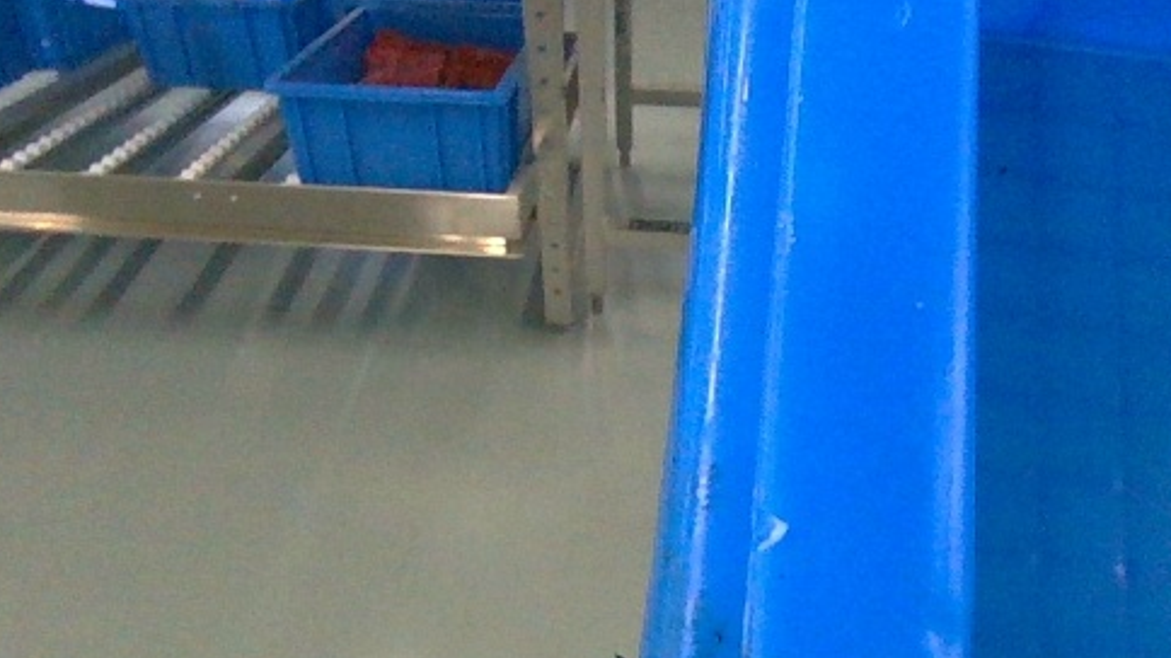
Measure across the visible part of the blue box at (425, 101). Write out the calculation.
Actual size: about 35.0 cm
Endpoints: (278, 96), (527, 106)
Size in pixels = sqrt((527 - 278)^2 + (106 - 96)^2) = 249 px
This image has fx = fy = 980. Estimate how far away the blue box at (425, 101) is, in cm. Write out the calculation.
Depth = focal length * actual size / size in pixels = 980 * 35.0 / 249 = 137.8 cm
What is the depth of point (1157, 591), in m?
0.23
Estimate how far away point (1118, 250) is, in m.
0.25
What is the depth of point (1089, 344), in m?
0.24
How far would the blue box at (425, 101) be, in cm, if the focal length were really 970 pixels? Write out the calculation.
Depth = focal length * actual size / size in pixels = 970 * 35.0 / 249 = 136.3 cm
